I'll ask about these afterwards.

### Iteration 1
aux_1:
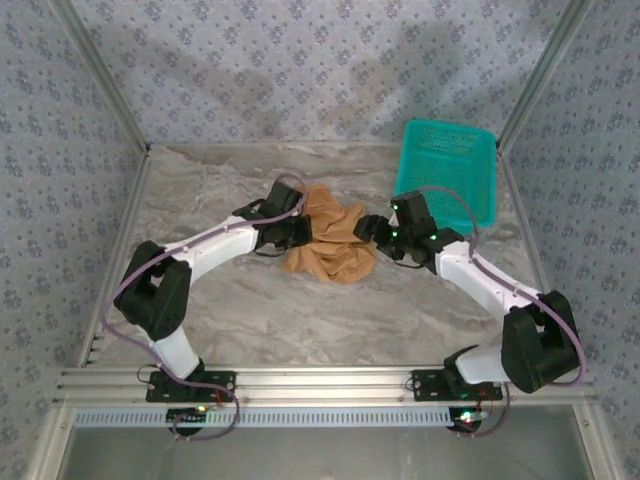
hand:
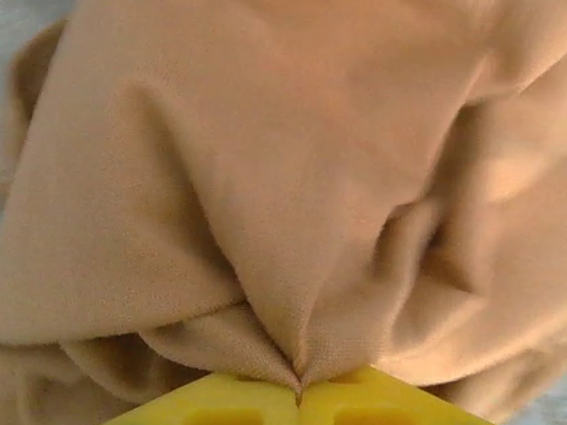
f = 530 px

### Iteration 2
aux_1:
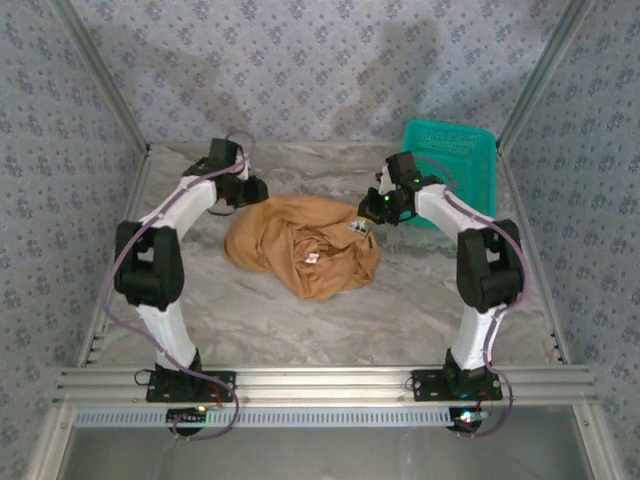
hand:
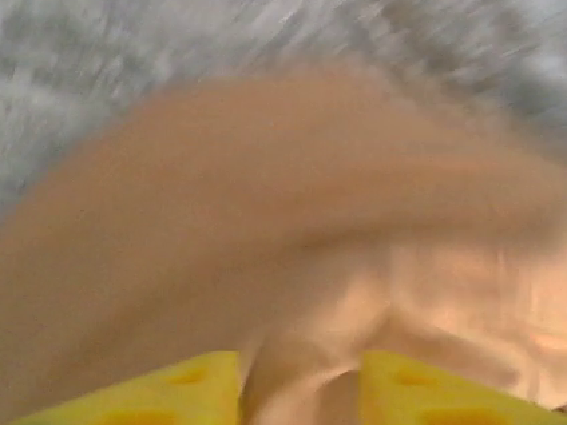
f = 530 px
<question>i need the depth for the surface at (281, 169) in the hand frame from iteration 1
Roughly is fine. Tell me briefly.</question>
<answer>Approximately 89 mm.</answer>

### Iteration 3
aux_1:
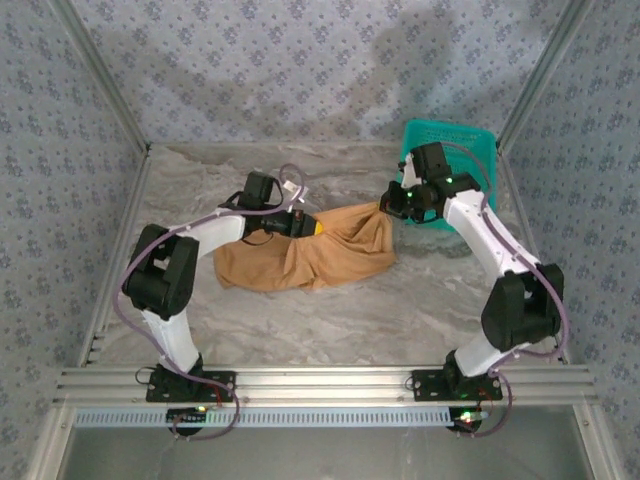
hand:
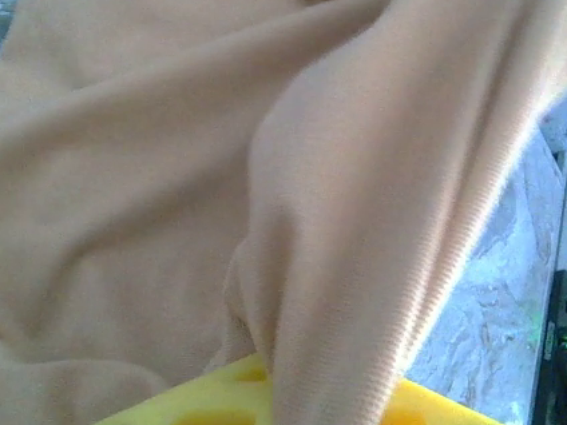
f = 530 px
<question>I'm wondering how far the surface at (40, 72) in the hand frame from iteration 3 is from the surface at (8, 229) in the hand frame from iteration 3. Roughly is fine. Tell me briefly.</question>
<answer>approx 59 mm</answer>
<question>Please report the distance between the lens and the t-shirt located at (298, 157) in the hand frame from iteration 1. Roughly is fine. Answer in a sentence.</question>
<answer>The t-shirt located at (298, 157) in the hand frame from iteration 1 sits about 93 mm away.</answer>
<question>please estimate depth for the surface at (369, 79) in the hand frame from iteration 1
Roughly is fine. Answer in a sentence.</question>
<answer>The surface at (369, 79) in the hand frame from iteration 1 sits about 111 mm away.</answer>
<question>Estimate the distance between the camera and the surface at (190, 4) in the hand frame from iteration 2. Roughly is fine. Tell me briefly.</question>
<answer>194 mm from the camera.</answer>
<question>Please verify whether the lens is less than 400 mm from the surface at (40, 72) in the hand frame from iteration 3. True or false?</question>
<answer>true</answer>
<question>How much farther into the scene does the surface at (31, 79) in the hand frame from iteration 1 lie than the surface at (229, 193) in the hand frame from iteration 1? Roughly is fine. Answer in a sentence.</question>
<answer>Depth difference is 62 mm.</answer>
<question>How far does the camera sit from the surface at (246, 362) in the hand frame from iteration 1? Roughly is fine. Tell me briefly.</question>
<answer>About 77 mm.</answer>
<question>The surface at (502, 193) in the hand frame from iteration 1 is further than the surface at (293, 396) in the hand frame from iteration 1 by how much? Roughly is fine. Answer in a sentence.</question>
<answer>The surface at (502, 193) in the hand frame from iteration 1 sits 51 mm further back.</answer>
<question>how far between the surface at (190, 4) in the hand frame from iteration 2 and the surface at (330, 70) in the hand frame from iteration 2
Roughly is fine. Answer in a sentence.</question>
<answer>The distance is about 63 mm.</answer>
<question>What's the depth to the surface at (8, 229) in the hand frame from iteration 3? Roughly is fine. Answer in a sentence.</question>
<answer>The camera is 159 mm from the surface at (8, 229) in the hand frame from iteration 3.</answer>
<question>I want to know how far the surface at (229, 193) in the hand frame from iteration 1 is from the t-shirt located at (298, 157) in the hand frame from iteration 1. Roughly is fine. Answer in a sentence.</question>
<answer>The distance is about 16 mm.</answer>
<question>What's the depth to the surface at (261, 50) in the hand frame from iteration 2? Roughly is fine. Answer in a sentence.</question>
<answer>I'd say 205 mm.</answer>
